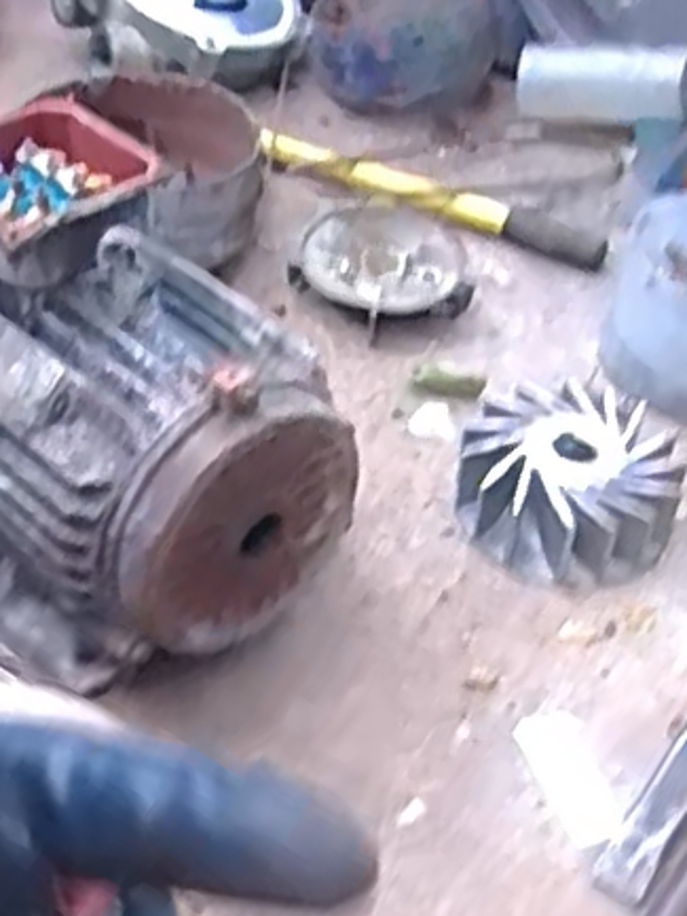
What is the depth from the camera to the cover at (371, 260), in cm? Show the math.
Edges: (293, 255), (473, 285)
True size across the line of sight ~ 14.6 cm
Size in pixels = sqrt((473 - 293)**2 + (285 - 255)**2) = 182 px
Focal length ~ 1250 px
Depth = focal length * true size / size in pixels = 1250 * 14.6 / 182 = 100.3 cm
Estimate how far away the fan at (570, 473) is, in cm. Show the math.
Edges: (454, 485), (684, 485)
True size across the line of sight ~ 15.1 cm
Size in pixels = 684 - 454 = 230 px
Depth = focal length * true size / size in pixels = 1250 * 15.1 / 230 = 82.1 cm
